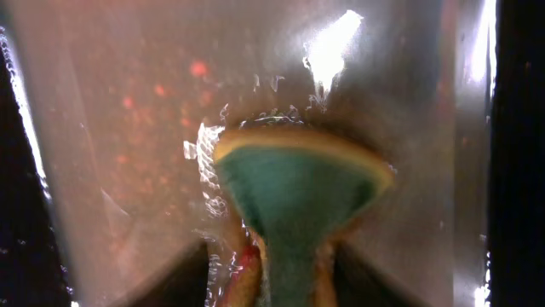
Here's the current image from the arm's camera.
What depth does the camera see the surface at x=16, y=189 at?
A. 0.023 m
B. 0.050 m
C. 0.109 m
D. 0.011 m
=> C.
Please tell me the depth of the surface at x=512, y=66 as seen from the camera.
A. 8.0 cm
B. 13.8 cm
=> A.
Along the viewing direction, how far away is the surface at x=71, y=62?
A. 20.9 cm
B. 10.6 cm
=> B.
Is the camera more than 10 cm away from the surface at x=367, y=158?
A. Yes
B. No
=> B.
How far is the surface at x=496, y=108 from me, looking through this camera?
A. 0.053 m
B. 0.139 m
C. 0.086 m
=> C.
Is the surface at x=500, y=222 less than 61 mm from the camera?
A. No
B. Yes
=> A.
